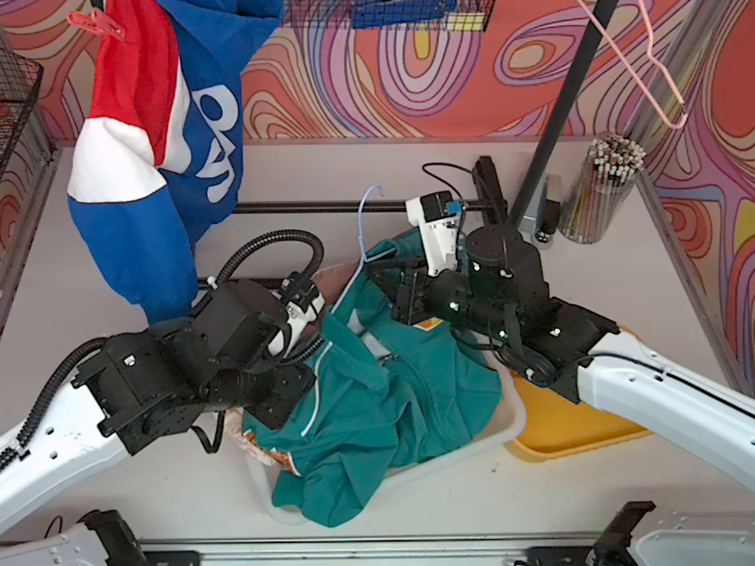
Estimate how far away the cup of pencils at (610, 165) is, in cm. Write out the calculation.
Endpoints: (595, 194), (624, 136)
Physical size: about 10.1 cm
Size in the image = sqrt((624 - 595)^2 + (194 - 136)^2) = 65 px
Focal length: about 620 px
Distance = focal length * physical size / size in the image = 620 * 10.1 / 65 = 96.3 cm
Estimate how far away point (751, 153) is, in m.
0.940
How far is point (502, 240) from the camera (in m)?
0.607
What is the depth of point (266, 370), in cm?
57.4
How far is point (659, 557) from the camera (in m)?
0.613
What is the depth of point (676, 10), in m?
1.054
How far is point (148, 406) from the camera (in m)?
0.465
